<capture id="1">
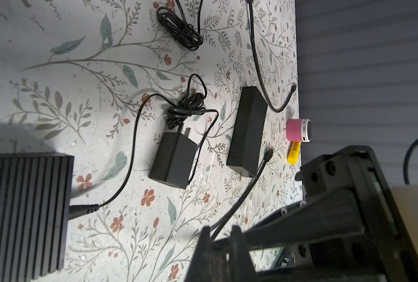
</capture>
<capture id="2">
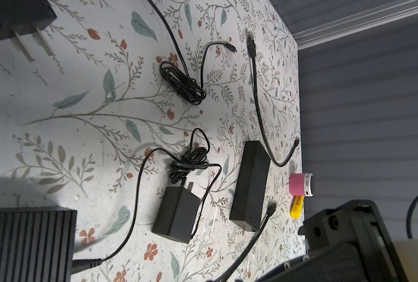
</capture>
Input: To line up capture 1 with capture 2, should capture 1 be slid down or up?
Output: down
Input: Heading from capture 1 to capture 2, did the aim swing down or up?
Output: up
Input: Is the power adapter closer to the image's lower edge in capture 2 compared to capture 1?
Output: yes
